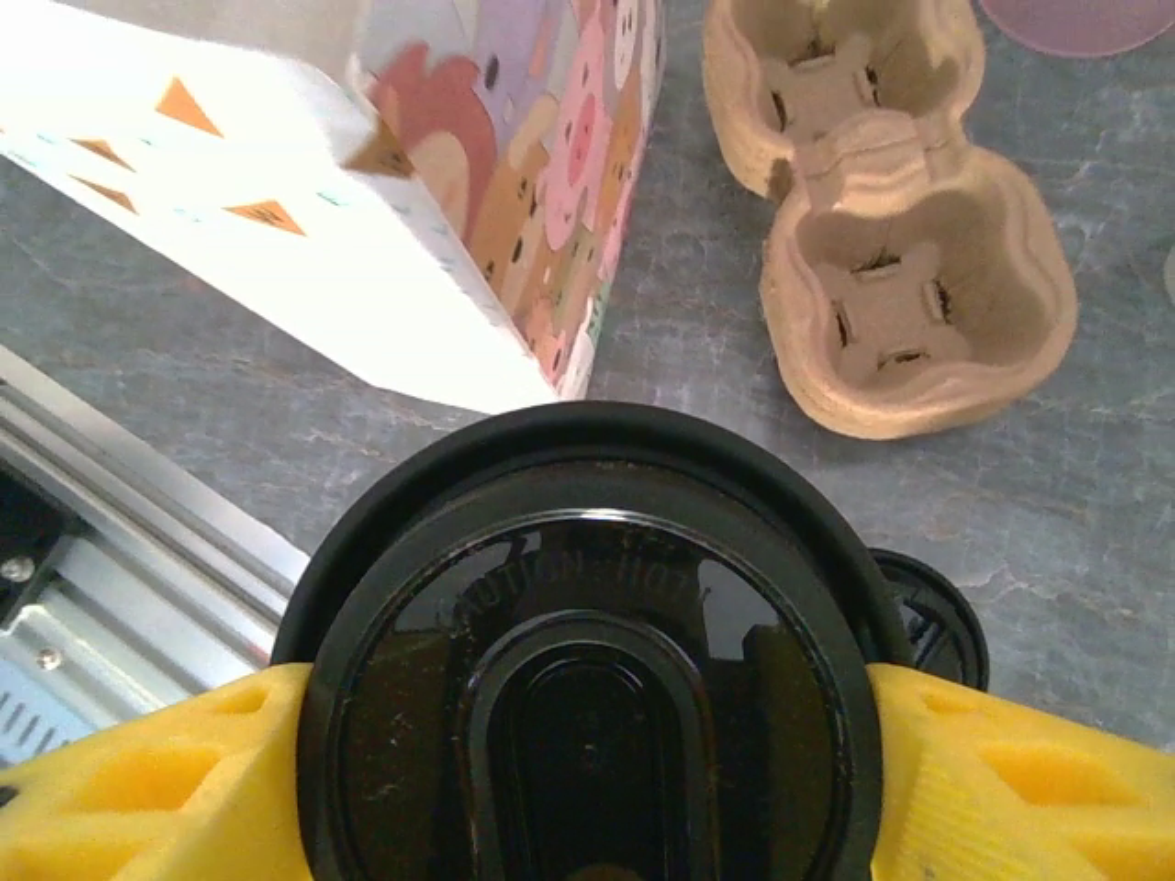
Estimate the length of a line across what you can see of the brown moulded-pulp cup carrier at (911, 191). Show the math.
True size ≈ 9.3 cm
Endpoints: (772, 230), (1011, 165)
Apparent size = √((1011 - 772)² + (230 - 165)²) = 248 px
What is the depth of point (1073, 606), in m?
0.31
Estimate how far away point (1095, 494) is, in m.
0.32
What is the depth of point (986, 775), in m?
0.07
